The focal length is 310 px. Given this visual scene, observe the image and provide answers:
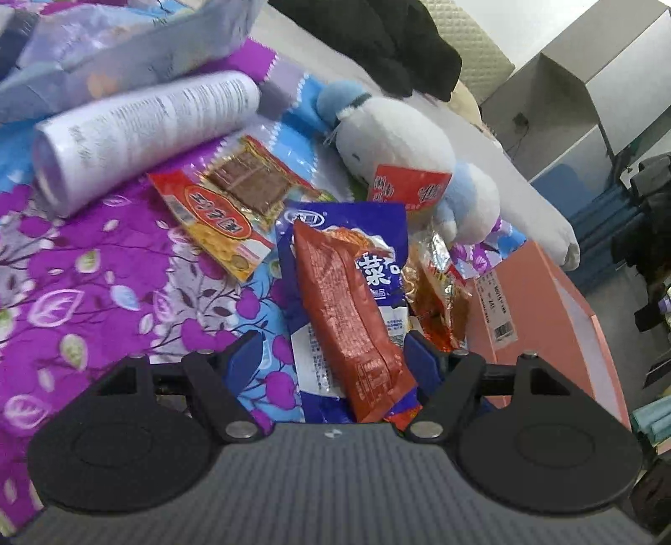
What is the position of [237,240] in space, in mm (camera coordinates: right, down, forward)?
(-65, -15, 201)

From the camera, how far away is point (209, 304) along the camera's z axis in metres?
0.17

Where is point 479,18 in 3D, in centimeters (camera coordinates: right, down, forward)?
(85.3, -144.5, 127.7)

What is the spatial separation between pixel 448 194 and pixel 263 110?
22.0 centimetres

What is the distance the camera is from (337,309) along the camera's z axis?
192 millimetres

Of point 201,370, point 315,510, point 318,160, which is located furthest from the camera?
point 318,160

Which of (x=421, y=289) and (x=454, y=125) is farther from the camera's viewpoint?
(x=454, y=125)

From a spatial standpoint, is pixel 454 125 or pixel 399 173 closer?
pixel 399 173

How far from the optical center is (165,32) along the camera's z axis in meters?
0.12

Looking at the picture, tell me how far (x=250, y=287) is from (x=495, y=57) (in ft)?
6.70

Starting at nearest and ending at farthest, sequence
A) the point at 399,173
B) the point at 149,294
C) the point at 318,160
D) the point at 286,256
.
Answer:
the point at 149,294
the point at 286,256
the point at 399,173
the point at 318,160

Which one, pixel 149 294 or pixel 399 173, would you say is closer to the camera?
pixel 149 294

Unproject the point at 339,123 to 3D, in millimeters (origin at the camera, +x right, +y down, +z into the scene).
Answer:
(4, -148, 313)

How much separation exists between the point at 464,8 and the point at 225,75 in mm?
1847

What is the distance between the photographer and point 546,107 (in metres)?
1.64

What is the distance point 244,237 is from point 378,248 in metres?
0.10

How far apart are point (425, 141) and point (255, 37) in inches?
9.49

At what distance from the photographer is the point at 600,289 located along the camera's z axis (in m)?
1.79

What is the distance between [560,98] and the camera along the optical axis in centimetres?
153.4

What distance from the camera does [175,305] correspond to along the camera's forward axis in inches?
5.93

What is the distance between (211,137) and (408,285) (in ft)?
0.70

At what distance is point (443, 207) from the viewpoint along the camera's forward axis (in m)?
0.33

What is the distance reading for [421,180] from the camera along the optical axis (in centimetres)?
27.9
